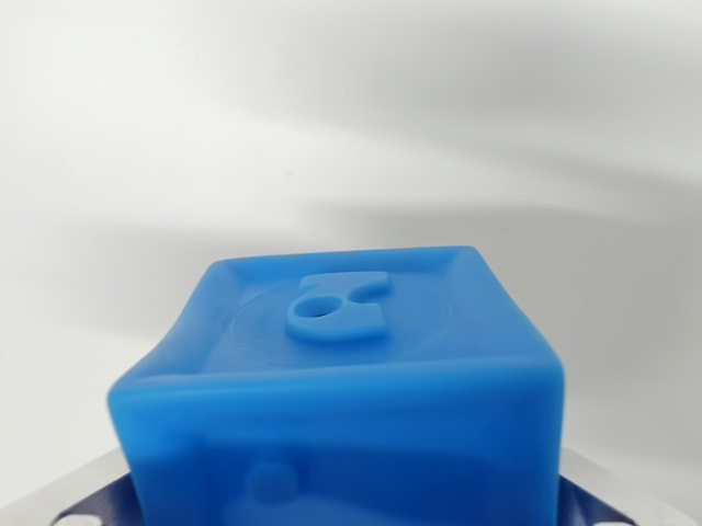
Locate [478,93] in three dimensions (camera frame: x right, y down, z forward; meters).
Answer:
(0.035, -0.049, 0.161)

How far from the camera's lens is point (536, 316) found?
0.598 ft

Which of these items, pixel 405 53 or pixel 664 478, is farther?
pixel 664 478

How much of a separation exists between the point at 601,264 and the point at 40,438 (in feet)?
0.652

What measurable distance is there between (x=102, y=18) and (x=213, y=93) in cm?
3.5

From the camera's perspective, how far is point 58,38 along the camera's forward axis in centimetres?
15.6

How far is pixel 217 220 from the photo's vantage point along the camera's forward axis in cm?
17.2

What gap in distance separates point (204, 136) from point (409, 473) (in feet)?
0.398

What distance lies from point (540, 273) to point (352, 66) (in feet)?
0.283

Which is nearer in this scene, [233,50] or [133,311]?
[233,50]

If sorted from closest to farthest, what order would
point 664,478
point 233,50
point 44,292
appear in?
point 233,50 < point 44,292 < point 664,478

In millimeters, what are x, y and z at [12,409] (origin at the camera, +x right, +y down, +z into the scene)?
(-119, 50, 192)

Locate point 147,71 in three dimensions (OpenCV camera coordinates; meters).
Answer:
(-0.060, -0.055, 0.159)

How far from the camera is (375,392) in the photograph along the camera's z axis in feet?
0.238

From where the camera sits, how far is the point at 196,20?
0.508 ft

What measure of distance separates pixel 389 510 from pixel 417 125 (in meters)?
0.114

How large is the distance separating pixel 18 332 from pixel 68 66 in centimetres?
8.7

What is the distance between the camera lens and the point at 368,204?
171 mm

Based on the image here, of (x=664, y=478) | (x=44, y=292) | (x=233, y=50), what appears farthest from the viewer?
(x=664, y=478)

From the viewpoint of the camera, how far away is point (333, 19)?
0.508ft

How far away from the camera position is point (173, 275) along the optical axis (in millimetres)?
177

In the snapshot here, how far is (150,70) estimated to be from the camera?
0.159 metres

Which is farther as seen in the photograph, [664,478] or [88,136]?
[664,478]
